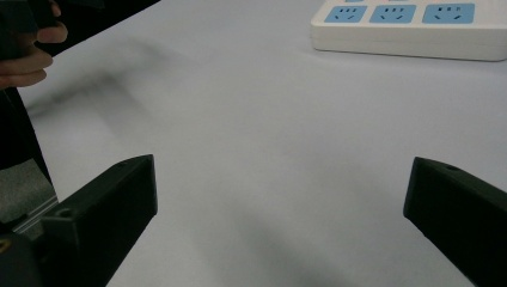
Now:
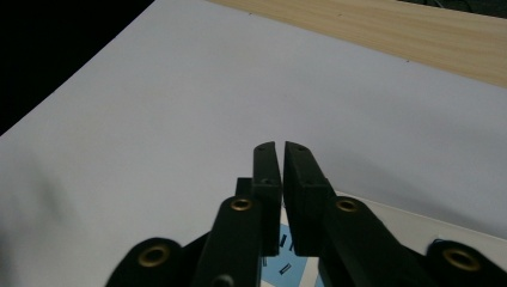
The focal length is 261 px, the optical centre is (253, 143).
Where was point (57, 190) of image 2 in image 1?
[156, 47]
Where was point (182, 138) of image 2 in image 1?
[259, 12]
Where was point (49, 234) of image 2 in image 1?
[153, 65]
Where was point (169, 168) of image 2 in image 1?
[250, 24]
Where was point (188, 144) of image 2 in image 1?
[264, 14]
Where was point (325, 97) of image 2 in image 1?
out of view
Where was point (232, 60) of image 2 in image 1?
out of view
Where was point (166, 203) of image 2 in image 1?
[251, 37]
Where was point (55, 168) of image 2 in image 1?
[151, 39]
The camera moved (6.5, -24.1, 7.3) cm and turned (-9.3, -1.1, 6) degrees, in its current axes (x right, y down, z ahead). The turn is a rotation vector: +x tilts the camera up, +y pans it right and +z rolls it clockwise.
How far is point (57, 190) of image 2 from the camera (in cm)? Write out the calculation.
In image 1: (156, 47)
Lens distortion: small
Without the rotation = (156, 47) rotated by (9.3, 1.1, -6) degrees = (142, 8)
Shift in y = 8 - 190 = -182 px
Pixels from centre = 8 - 143 = -135 px
Depth = (focal length * move down - pixels from centre * move ahead) / shift = (261 * (-24.1) - (-135) * 7.3) / (-182) = (-6290.1 - (-985.5)) / (-182) = -5304.6 / (-182) = 29.1 cm
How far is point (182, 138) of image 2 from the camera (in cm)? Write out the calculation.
In image 1: (259, 12)
Lens distortion: small
Without the rotation = (259, 12) rotated by (9.3, 1.1, -6) degrees = (247, -46)
Shift in y = -46 - 138 = -184 px
Pixels from centre = -46 - 143 = -189 px
Depth = (focal length * move down - pixels from centre * move ahead) / shift = (261 * (-24.1) - (-189) * 7.3) / (-184) = (-6290.1 - (-1379.7)) / (-184) = -4910.4 / (-184) = 26.7 cm
